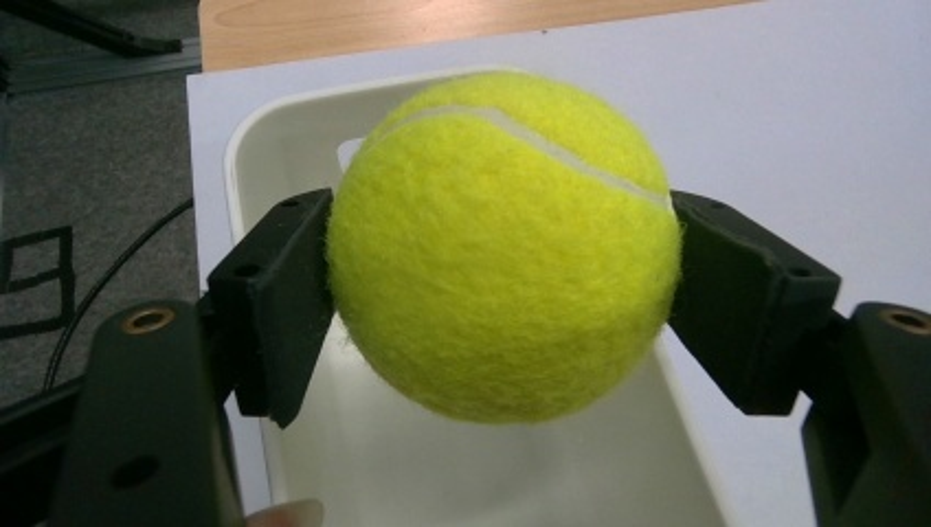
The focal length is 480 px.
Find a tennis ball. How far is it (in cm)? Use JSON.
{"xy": [501, 244], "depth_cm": 7.6}
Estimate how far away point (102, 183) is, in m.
0.990
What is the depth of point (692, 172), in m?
0.256
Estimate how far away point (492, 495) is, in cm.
18.7
